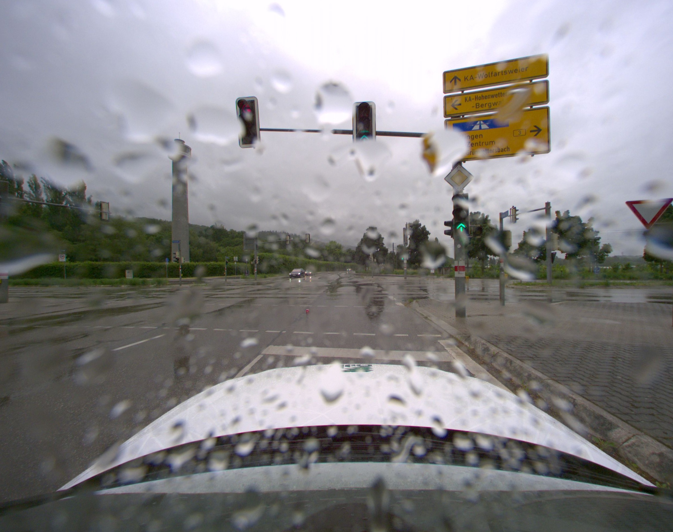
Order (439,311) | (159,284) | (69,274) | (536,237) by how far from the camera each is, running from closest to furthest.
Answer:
(439,311) → (159,284) → (69,274) → (536,237)

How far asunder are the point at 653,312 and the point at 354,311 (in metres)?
9.15

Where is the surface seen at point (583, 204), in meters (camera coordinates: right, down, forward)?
(6.87, -1.69, 7.05)

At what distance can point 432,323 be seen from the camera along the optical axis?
6940mm

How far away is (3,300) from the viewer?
1536cm

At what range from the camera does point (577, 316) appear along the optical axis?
725 cm

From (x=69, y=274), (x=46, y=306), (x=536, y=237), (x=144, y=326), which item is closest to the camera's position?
(x=144, y=326)

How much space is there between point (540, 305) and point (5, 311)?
20704mm

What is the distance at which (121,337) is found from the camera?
6207mm

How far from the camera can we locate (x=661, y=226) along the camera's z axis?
103 ft

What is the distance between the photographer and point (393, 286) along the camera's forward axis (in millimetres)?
18909

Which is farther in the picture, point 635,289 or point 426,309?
point 635,289

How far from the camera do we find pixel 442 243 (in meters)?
7.69

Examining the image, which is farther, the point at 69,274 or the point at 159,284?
the point at 69,274

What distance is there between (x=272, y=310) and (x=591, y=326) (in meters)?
8.88

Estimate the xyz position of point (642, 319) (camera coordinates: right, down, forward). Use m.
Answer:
(8.11, 1.40, 6.70)

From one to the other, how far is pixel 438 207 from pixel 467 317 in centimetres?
321

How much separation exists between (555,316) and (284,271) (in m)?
50.8

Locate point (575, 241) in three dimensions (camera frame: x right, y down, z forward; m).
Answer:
(30.94, -3.17, 32.90)

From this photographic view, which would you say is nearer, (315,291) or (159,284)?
(315,291)

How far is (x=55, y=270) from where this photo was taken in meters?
41.4

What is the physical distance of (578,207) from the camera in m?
7.07

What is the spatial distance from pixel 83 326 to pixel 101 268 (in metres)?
44.8
